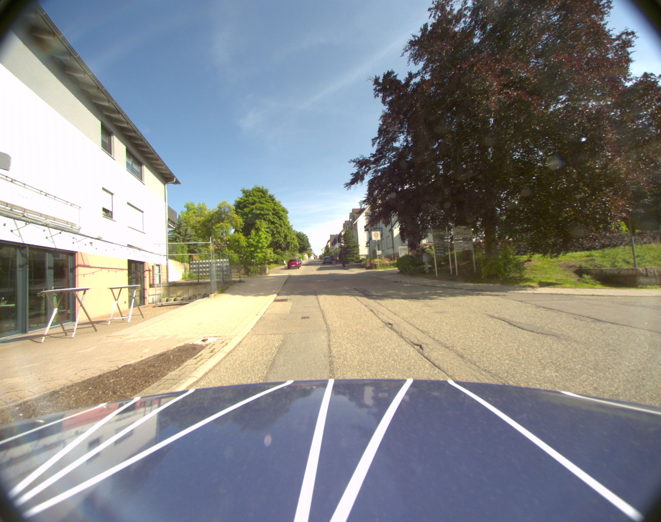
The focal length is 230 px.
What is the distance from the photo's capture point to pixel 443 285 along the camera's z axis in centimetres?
1135

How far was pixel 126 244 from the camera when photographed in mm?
11306

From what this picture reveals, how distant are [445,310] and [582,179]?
23.5 feet

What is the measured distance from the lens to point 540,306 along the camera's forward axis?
695 cm

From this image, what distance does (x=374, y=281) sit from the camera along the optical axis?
1487 centimetres

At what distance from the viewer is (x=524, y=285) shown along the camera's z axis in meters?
10.2

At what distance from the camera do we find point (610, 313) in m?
5.85

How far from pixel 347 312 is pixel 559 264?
1255 centimetres

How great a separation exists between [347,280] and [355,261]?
2628 centimetres

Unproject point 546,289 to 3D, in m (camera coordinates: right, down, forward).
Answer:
(8.76, 1.05, 9.48)

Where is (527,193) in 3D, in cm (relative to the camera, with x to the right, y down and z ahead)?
(810, -291, 961)

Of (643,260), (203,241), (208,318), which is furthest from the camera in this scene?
(203,241)

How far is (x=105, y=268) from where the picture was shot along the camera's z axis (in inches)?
381

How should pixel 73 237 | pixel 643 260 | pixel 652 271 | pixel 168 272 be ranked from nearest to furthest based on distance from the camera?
1. pixel 73 237
2. pixel 652 271
3. pixel 643 260
4. pixel 168 272

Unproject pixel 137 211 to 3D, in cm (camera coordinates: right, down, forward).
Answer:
(-1053, -284, 1255)

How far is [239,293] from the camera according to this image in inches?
452

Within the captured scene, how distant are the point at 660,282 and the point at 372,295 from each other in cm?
1062

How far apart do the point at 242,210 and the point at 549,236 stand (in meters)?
28.5

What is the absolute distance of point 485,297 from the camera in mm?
8618

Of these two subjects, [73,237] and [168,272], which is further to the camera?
[168,272]

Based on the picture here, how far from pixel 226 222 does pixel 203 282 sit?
844 centimetres

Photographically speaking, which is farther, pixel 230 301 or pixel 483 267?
pixel 483 267

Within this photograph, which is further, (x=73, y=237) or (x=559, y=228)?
(x=559, y=228)
